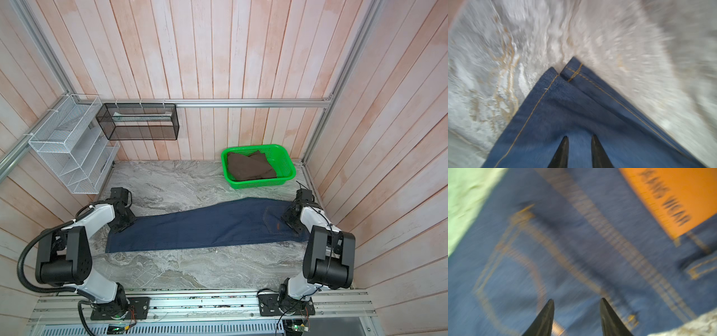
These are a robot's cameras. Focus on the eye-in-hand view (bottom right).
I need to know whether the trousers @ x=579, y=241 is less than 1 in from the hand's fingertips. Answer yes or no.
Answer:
no
